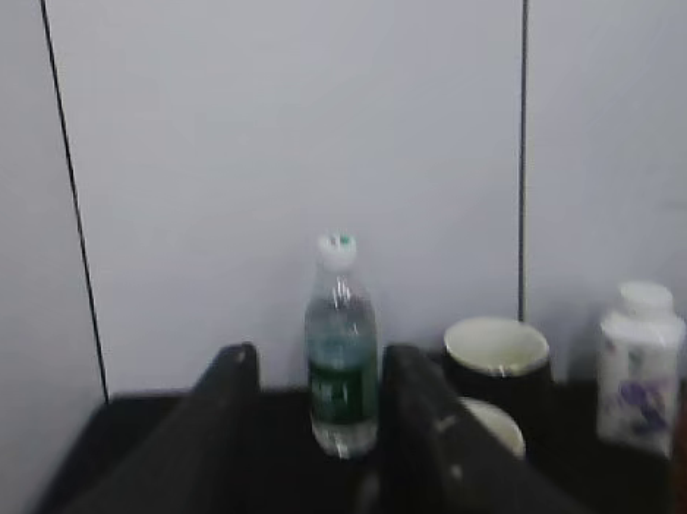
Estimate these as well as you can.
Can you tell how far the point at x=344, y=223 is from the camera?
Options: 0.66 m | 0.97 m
0.66 m
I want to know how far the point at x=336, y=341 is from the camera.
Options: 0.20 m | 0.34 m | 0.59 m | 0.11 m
0.59 m
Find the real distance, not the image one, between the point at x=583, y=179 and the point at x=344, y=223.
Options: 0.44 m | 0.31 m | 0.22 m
0.22 m
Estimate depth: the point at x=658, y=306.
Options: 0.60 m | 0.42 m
0.60 m
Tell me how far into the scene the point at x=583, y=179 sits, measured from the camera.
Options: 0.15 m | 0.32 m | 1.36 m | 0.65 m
0.65 m
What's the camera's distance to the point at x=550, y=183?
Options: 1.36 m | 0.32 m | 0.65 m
0.65 m
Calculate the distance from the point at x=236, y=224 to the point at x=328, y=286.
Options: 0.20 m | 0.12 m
0.12 m
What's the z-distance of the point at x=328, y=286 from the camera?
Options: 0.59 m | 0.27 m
0.59 m
